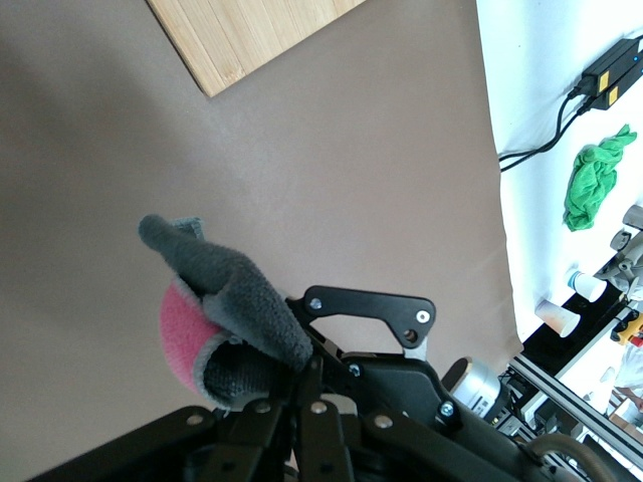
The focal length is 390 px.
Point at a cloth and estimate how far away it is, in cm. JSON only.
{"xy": [593, 183], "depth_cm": 84.6}
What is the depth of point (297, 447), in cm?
10.4
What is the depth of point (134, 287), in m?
0.423
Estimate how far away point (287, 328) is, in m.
0.149
